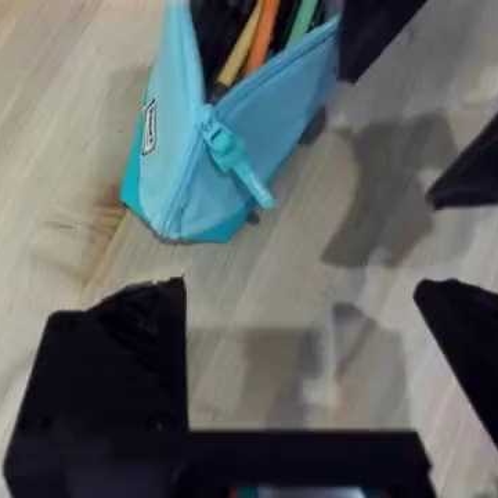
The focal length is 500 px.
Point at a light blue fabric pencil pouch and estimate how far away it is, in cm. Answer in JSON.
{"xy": [209, 150], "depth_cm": 25.4}
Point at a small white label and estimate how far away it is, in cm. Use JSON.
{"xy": [151, 108], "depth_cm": 30.5}
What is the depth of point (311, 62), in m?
0.267
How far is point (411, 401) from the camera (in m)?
0.310
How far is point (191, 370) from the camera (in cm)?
31.2
